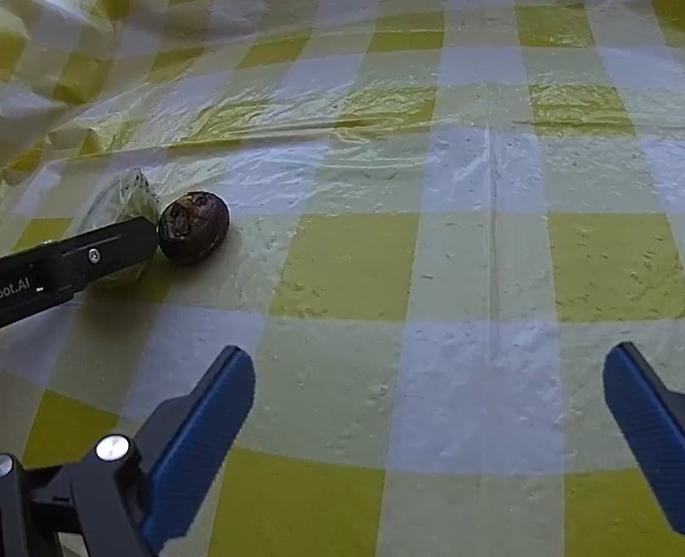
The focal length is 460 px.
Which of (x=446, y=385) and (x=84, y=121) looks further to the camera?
(x=84, y=121)

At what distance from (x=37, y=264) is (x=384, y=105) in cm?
20.5

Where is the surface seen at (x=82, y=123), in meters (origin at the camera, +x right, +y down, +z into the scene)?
(-0.232, -0.123, 0.342)

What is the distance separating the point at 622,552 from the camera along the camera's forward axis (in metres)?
0.10

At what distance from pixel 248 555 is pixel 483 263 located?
139 millimetres

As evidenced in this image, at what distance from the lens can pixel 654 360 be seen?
13.3 centimetres

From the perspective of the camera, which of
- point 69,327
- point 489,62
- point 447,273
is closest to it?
point 447,273

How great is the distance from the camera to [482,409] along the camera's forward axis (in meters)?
0.14

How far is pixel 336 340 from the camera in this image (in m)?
0.17

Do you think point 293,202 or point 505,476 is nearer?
point 505,476

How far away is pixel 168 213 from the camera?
8.27 inches

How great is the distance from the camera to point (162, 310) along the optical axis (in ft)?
0.67

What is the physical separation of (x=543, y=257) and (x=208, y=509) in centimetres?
15.8

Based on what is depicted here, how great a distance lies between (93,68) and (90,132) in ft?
0.43

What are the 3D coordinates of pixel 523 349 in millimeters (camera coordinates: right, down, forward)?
(62, 26, 151)

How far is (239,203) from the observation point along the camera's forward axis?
0.767ft

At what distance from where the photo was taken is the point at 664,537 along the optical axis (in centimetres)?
9.9

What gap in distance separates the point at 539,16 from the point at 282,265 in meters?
0.27

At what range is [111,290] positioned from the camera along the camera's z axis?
0.22 m

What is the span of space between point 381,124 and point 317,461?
18.1 cm

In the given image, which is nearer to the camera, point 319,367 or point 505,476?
point 505,476

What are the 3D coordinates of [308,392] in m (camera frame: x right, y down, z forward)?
(-0.013, 0.041, 0.163)

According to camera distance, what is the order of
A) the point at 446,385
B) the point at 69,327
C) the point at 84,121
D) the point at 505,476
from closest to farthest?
the point at 505,476, the point at 446,385, the point at 69,327, the point at 84,121
